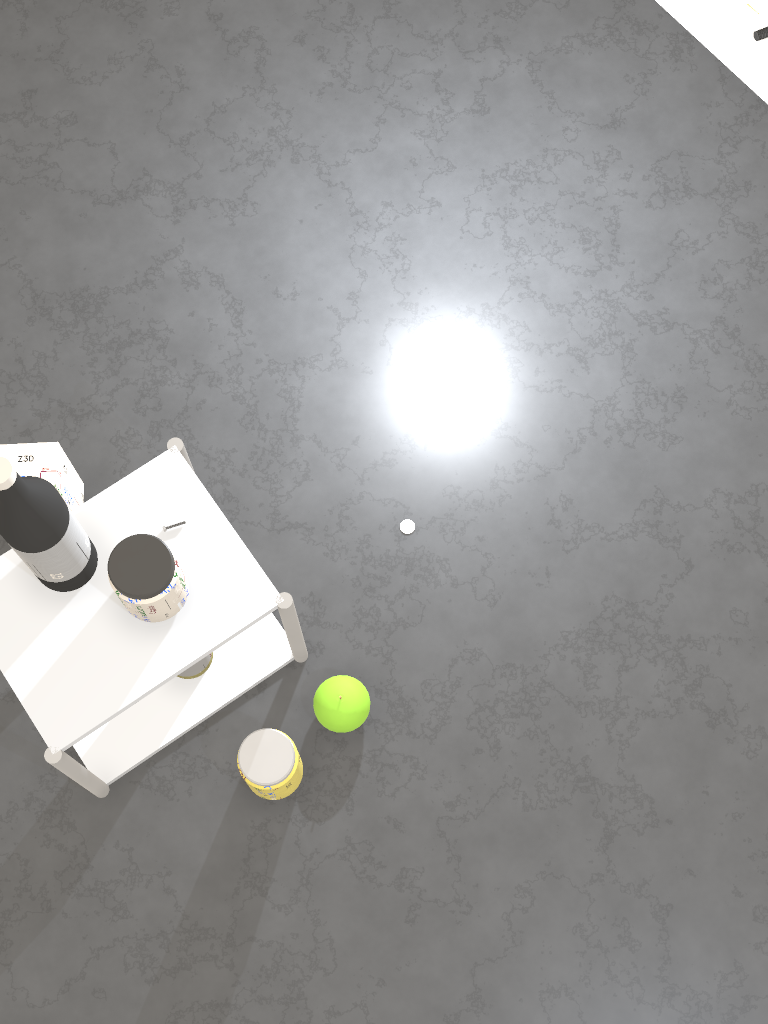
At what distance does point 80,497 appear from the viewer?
198.4 cm

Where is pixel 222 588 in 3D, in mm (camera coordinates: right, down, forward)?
(-191, 91, 1675)

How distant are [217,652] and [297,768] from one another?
0.716ft

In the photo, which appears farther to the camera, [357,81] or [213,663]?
[357,81]

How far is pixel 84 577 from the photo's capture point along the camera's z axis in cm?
166.3

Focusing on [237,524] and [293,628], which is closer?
[293,628]

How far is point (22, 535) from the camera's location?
4.897ft

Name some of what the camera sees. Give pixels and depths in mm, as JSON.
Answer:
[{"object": "bottle", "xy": [44, 531], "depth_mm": 1499}]

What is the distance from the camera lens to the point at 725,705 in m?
1.892

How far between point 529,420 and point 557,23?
69.4 cm

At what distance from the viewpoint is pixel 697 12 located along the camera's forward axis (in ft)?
7.415

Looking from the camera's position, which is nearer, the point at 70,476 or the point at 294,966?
the point at 294,966

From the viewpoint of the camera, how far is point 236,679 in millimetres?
1901

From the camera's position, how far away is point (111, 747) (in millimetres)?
1873

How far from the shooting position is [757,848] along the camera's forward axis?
71.99 inches

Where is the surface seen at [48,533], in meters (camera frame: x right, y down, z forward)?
(-0.357, 0.023, 1.504)

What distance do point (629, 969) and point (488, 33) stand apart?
4.701 ft

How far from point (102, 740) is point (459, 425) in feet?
2.179
